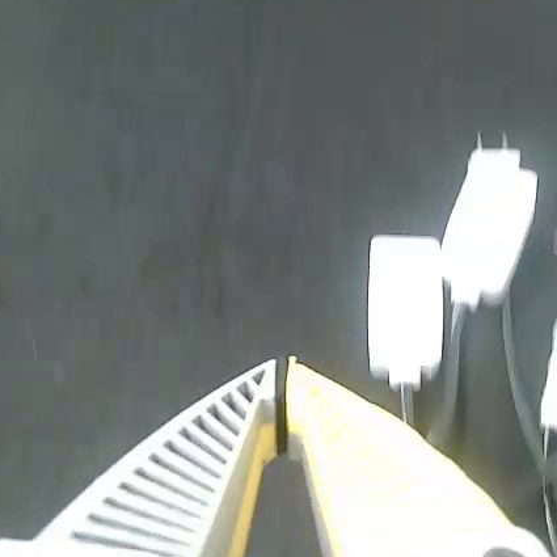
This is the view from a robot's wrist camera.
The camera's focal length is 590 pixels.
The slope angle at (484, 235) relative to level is 10 degrees.
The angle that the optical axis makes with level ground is 58 degrees.
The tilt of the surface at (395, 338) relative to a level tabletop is 11 degrees.
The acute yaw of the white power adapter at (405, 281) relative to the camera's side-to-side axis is 82 degrees.
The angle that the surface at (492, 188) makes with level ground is 25 degrees.
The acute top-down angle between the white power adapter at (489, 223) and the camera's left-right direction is 68 degrees.
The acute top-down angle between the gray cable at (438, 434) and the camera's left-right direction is 72 degrees.
